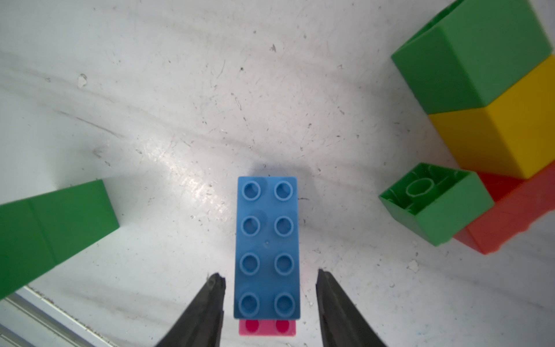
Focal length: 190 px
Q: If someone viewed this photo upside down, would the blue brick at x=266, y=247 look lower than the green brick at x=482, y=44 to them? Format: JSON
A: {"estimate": "no"}
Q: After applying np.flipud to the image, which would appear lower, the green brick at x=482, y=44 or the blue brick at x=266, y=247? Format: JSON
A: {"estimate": "the green brick"}
